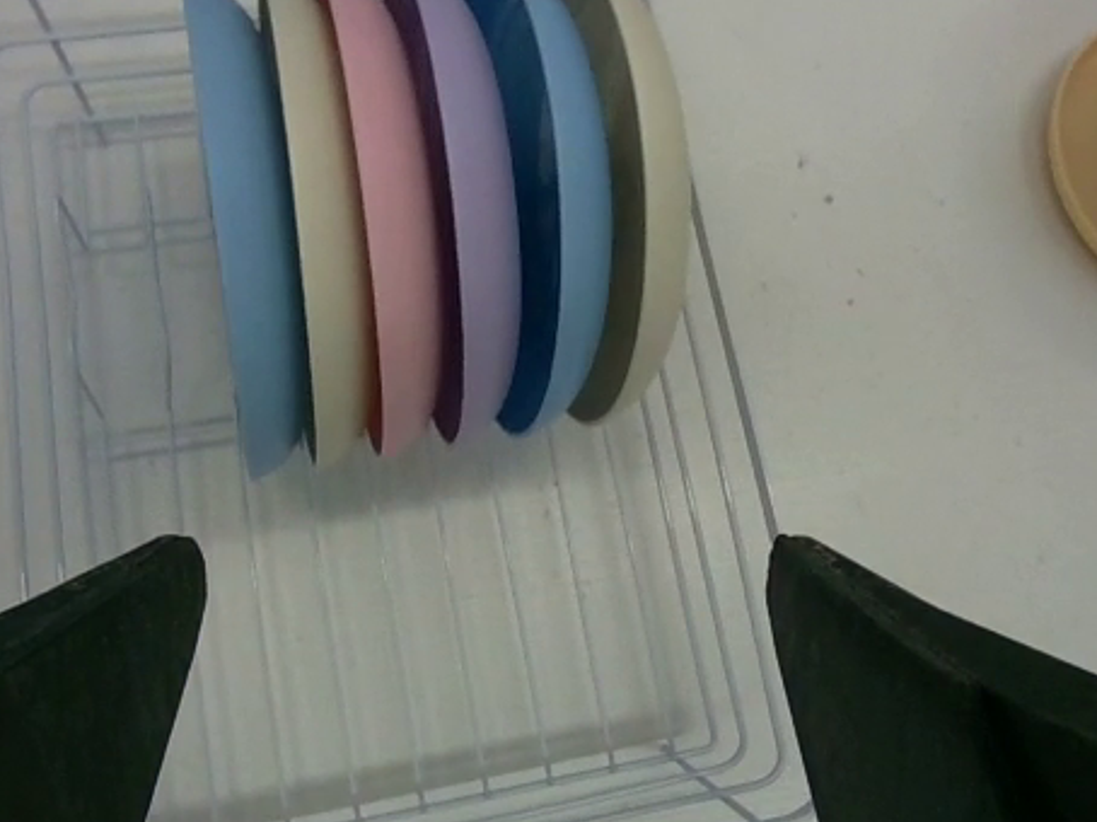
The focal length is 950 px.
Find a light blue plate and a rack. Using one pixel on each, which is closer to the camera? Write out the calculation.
Light blue plate: at (240, 136), depth ≈ 29.8 cm
Rack: at (489, 666), depth ≈ 46.1 cm
Compare the depths: 29.8 < 46.1
Closer: light blue plate
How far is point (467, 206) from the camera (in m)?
0.306
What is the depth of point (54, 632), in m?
0.103
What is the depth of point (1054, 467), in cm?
52.1
